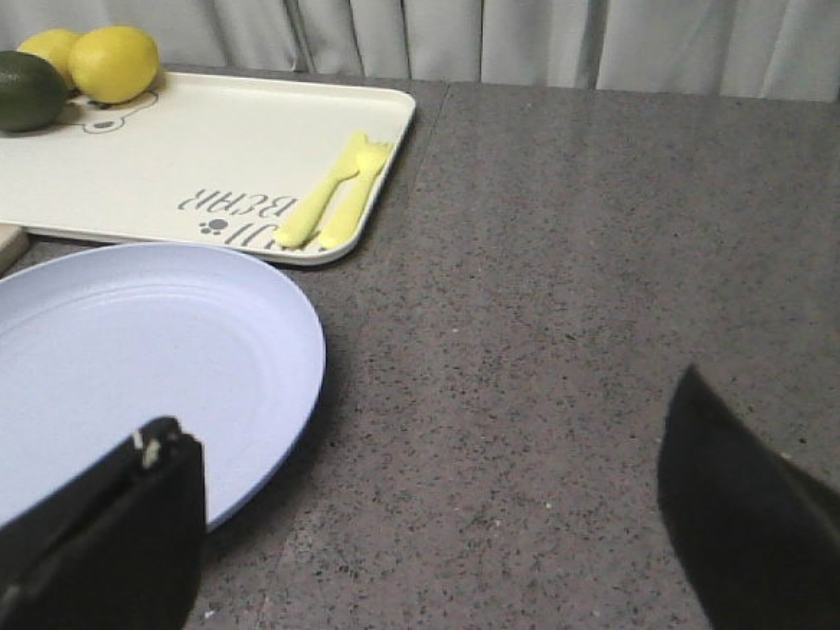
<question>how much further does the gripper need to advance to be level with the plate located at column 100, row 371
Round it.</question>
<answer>0.25 metres</answer>
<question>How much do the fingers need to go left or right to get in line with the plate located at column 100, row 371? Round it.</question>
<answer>Left 0.18 metres</answer>
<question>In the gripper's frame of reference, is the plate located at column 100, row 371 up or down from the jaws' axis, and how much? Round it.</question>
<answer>Down 0.12 metres</answer>
